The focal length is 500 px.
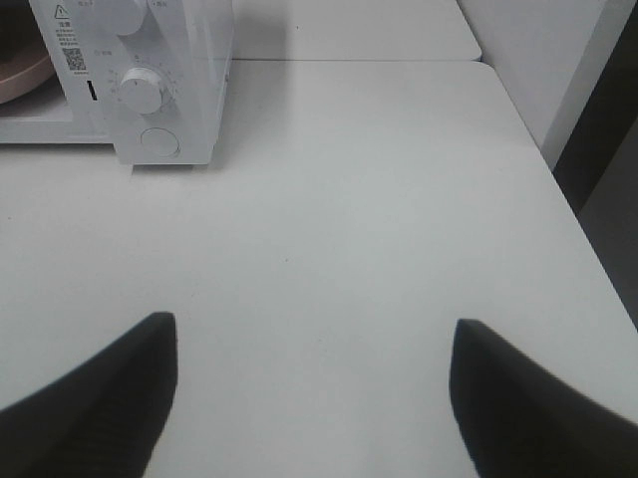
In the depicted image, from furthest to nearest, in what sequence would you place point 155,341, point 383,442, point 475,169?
1. point 475,169
2. point 383,442
3. point 155,341

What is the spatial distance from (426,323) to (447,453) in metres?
0.098

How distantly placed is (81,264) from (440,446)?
1.060ft

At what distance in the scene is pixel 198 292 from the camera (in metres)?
0.414

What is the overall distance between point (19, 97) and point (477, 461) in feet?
1.813

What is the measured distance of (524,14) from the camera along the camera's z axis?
59.7 centimetres

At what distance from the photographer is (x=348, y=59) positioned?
0.677 metres

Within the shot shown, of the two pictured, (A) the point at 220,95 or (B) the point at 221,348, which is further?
(A) the point at 220,95

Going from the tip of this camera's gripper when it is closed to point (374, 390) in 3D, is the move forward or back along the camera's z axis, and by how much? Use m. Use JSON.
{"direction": "forward", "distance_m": 0.233}

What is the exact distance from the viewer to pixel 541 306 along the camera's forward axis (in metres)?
0.406

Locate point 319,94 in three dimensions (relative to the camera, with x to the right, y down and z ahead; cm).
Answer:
(0.0, -15.9, 62.0)

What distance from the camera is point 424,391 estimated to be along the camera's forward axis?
353 mm

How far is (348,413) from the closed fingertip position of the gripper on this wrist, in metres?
0.244

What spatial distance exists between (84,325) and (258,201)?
0.612 feet

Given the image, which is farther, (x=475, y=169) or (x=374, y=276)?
(x=475, y=169)

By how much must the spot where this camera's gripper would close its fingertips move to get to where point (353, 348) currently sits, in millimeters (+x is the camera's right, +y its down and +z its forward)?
(25, 64, 256)

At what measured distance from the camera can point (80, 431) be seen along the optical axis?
0.070 metres

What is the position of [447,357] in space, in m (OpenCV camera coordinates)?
(0.095, 0.101, 0.373)

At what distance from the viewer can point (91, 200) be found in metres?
0.487

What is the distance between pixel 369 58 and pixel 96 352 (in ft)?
1.638

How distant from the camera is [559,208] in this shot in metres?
0.484

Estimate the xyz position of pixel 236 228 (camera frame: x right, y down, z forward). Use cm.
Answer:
(-7.7, 0.7, 46.4)

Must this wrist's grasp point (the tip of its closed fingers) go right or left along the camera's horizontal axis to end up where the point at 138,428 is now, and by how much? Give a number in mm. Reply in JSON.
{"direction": "left", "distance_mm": 34}

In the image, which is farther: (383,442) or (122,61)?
(122,61)

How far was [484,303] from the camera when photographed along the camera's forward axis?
1.334 feet

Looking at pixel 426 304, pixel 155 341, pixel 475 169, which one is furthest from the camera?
pixel 475 169

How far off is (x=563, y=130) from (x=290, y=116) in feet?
1.002
